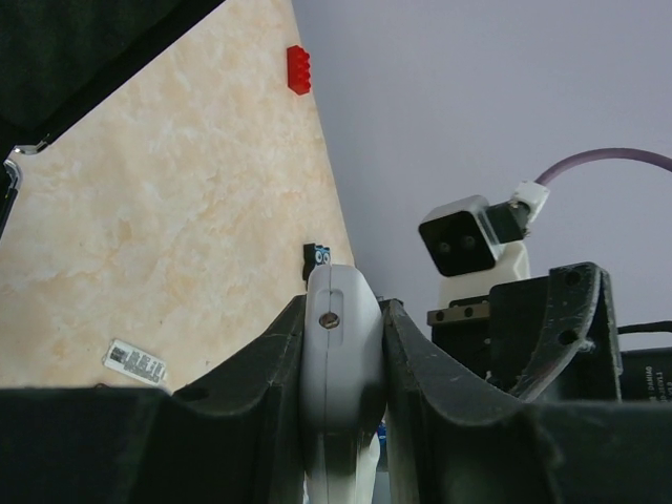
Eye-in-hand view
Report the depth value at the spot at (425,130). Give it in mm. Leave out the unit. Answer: 741
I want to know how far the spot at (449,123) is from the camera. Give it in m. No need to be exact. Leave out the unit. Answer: 0.72
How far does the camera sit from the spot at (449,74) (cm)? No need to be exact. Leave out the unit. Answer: 70
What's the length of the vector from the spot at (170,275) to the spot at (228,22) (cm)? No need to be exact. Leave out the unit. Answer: 34
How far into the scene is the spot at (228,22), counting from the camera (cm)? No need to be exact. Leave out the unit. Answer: 57
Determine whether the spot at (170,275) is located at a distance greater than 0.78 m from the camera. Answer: No
